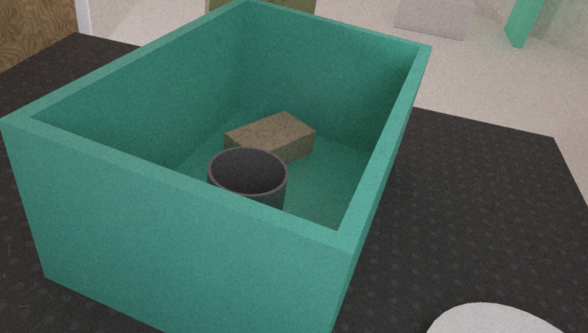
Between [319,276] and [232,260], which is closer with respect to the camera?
[319,276]

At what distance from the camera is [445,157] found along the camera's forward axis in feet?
2.211

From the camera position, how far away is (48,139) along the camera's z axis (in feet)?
0.999

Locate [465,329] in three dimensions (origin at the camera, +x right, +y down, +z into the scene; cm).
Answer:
(16.0, 15.2, 41.9)

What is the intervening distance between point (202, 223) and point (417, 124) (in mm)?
532

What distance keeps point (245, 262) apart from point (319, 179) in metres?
0.297

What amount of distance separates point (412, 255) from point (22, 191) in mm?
384

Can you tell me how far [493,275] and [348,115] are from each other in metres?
0.275

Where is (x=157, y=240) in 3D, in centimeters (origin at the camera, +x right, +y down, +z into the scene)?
(-9.7, 5.3, 32.0)

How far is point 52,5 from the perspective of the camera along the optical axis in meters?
0.768

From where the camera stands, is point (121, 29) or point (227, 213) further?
point (121, 29)

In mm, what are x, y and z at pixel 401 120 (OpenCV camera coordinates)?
(94, -41, 393)

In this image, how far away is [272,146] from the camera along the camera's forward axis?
564mm

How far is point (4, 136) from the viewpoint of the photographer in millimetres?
321

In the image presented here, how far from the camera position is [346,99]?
0.617 meters

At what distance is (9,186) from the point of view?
50.2 centimetres

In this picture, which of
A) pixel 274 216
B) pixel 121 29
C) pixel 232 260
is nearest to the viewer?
pixel 274 216

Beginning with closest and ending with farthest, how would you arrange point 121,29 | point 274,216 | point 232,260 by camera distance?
point 274,216 → point 232,260 → point 121,29

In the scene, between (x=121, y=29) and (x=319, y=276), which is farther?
(x=121, y=29)

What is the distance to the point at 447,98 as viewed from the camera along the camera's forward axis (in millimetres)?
2271

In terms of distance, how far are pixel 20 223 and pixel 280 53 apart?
37.1cm

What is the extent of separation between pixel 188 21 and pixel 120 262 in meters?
2.484

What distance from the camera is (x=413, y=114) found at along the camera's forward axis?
2.520 feet
